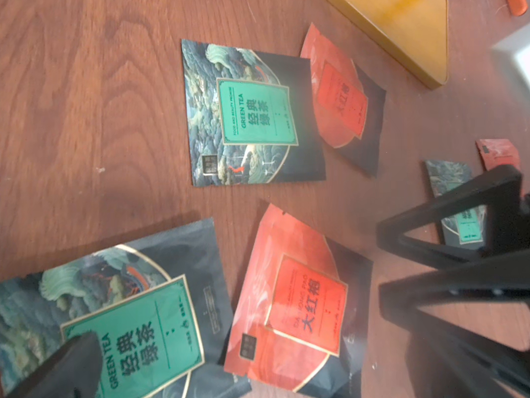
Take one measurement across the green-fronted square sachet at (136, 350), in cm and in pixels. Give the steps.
Physical size ≈ 3.8 cm
Edges: (117, 304), (154, 392)
Size in the image = √((154 − 117)² + (392 − 304)²) = 95 px
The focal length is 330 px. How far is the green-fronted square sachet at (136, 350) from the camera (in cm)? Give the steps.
Distance from the camera = focal length × physical size / size in the image = 330 × 3.8 / 95 = 13.2 cm
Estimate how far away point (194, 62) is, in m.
0.191
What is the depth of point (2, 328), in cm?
11.8
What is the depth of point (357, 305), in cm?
21.0
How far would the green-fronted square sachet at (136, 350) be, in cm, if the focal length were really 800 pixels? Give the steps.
Distance from the camera = focal length × physical size / size in the image = 800 × 3.8 / 95 = 32.0 cm
